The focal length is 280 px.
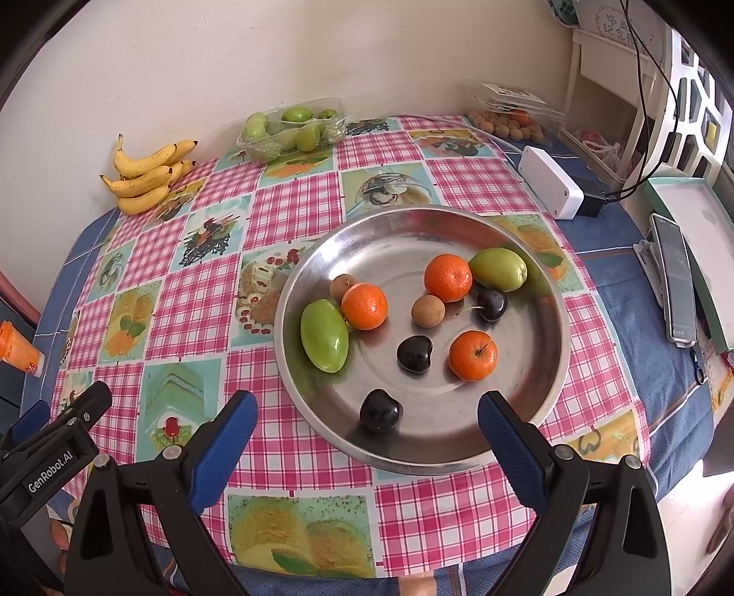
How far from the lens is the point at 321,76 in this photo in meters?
0.370

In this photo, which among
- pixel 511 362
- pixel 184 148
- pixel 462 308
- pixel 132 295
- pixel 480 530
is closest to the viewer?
pixel 480 530

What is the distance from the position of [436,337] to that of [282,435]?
0.145 m

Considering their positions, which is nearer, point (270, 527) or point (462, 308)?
point (270, 527)

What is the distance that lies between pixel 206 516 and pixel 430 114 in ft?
2.216

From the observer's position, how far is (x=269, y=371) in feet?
0.734

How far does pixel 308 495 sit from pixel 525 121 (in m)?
0.643

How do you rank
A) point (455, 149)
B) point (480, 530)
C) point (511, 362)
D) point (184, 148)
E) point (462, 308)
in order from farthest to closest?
point (184, 148), point (455, 149), point (462, 308), point (511, 362), point (480, 530)

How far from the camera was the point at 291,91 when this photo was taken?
15.25 inches

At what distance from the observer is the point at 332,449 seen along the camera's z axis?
188 millimetres

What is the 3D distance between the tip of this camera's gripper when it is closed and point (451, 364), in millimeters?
88

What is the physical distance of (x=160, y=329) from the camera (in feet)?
0.855

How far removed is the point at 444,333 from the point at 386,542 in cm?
16.8

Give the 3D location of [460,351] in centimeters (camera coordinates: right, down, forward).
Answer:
(6.6, 2.5, 18.7)

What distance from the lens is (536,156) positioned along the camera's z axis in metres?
0.275

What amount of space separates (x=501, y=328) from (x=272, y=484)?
8.72 inches

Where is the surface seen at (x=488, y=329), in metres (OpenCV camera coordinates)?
(0.102, 0.012, 0.219)

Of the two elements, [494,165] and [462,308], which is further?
[494,165]

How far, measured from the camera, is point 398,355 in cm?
20.6

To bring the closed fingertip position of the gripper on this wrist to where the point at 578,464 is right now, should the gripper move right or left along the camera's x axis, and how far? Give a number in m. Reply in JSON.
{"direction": "right", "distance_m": 0.061}

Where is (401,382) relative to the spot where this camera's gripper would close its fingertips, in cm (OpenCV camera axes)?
(2.6, 1.4, 7.9)

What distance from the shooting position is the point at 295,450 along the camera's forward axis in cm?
18.9

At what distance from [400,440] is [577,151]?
1.962 feet

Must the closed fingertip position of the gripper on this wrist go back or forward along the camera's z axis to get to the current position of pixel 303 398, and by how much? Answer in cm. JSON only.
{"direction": "forward", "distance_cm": 5.0}

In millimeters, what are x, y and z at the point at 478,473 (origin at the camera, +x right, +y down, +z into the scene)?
(79, 112, 164)

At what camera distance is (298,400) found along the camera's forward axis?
177 millimetres

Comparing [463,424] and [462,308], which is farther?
[462,308]
